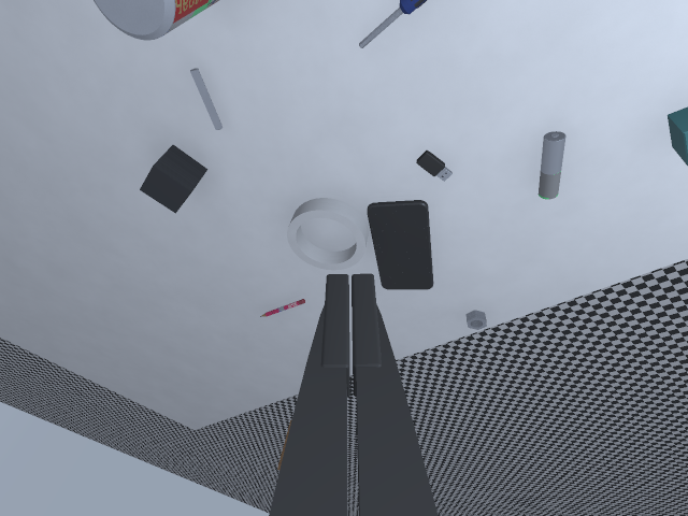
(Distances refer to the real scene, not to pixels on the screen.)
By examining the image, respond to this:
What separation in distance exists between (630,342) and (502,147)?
1590 millimetres

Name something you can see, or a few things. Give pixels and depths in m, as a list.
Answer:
- phone [402, 244]: 0.492 m
- screwdriver [403, 8]: 0.312 m
- pencil [284, 307]: 0.631 m
- battery [552, 165]: 0.376 m
- plug [433, 166]: 0.410 m
- block [173, 178]: 0.434 m

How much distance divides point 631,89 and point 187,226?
0.513m

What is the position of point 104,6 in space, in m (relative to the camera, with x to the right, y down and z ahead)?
(-0.140, -0.147, 0.234)

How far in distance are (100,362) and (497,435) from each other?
2.183m

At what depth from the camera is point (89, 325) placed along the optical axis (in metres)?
0.797

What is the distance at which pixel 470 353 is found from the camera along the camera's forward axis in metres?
1.806

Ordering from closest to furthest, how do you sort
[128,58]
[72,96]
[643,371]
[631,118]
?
[631,118] < [128,58] < [72,96] < [643,371]

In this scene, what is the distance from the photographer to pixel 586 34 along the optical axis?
0.315m

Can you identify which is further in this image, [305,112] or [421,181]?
[421,181]

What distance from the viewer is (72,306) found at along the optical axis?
0.758 metres

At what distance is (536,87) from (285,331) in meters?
0.515

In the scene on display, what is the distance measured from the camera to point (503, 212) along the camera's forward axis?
17.46 inches

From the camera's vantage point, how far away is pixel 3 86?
1.450 ft

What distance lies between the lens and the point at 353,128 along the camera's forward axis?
0.405 m

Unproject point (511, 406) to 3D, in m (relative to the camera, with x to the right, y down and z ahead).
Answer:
(0.869, 0.774, 2.075)

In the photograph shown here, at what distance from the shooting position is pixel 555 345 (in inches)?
65.54

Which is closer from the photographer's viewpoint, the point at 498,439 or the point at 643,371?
the point at 643,371
